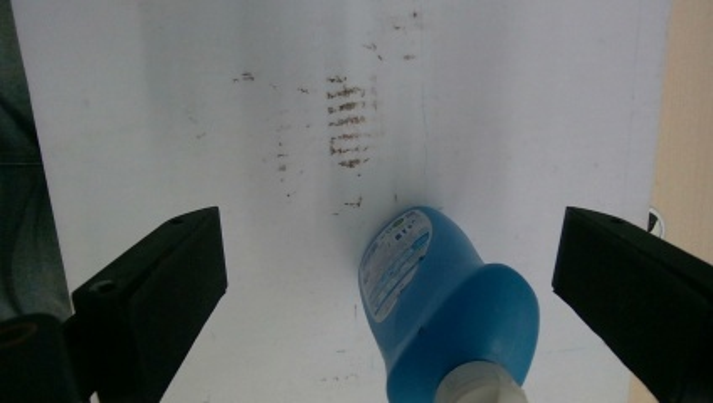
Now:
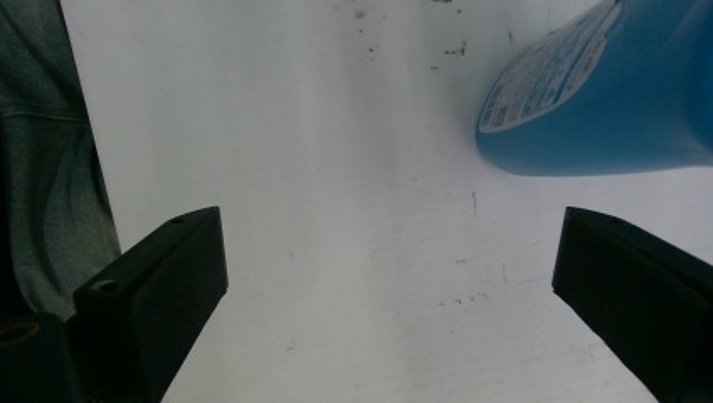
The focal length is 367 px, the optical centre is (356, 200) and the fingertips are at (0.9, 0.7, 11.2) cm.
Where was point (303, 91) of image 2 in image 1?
[233, 219]
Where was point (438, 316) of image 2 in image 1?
[320, 387]
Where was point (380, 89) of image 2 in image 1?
[293, 225]
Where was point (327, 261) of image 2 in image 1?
[241, 342]
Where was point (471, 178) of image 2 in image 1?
[354, 295]
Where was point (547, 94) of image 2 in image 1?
[376, 300]
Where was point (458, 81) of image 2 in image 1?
[352, 226]
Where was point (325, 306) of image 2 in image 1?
[237, 373]
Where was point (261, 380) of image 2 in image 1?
out of view
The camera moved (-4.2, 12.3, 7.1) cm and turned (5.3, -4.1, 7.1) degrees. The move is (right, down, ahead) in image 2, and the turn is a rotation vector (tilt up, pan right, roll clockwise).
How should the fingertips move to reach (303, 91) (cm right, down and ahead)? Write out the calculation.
In image 1: (233, 219)
Lens distortion: small
Corrected for the turn = (233, 219) rotated by (-5.3, 4.1, -7.1) degrees = (266, 266)
Shift in y = 266 - 91 = 175 px
Pixels from centre = 266 - 200 = 66 px
Depth = (focal length * move down - pixels from centre * move ahead) / shift = (367 * 12.3 - 66 * 7.1) / 175 = (4514.1 - 468.6) / 175 = 4045.5 / 175 = 23.1 cm
Right of the camera = (x - centre x) * depth / focal length = (303 - 356) * 23.1 / 367 = -3.3 cm
Down from the camera = (y - centre y) * depth / focal length = (91 - 200) * 23.1 / 367 = -6.9 cm
From the fingertips = (right, down, depth) - fingertips = (-3.3, -6.9, 23.1) - (0.9, 0.7, 11.2) = (-4.2, -7.6, 11.9) cm
Between the fingers? no
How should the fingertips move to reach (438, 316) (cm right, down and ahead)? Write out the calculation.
In image 1: (320, 387)
Lens distortion: small
Corrected for the turn = (320, 387) rotated by (-5.3, 4.1, -7.1) degrees = (372, 433)
Shift in y = 433 - 316 = 117 px
Pixels from centre = 433 - 200 = 233 px
Depth = (focal length * move down - pixels from centre * move ahead) / shift = (367 * 12.3 - 233 * 7.1) / 117 = (4514.1 - 1654.3) / 117 = 2859.8 / 117 = 24.4 cm
Right of the camera = (x - centre x) * depth / focal length = (438 - 356) * 24.4 / 367 = 5.5 cm
Down from the camera = (y - centre y) * depth / focal length = (316 - 200) * 24.4 / 367 = 7.7 cm
From the fingertips = (right, down, depth) - fingertips = (5.5, 7.7, 24.4) - (0.9, 0.7, 11.2) = (4.6, 7.0, 13.2) cm
Between the fingers? no
